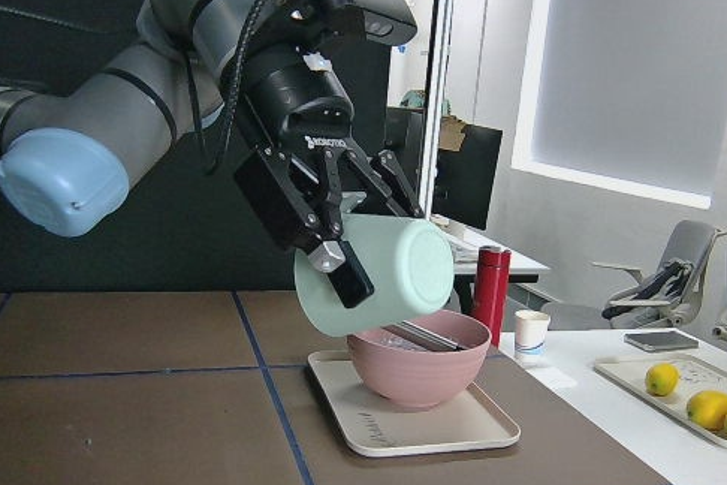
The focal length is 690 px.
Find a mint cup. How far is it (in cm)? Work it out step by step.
Pixel: (404, 253)
Opposite edges: (359, 214), (387, 323)
Size in the image = √((387 − 359)² + (323 − 214)²) = 113 px
Real size ≈ 7.9 cm
Depth = focal length × real size / size in the image = 690 × 7.9 / 113 = 48.2 cm
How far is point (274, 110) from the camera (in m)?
0.466
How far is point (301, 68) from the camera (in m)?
0.479
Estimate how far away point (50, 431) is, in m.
0.784
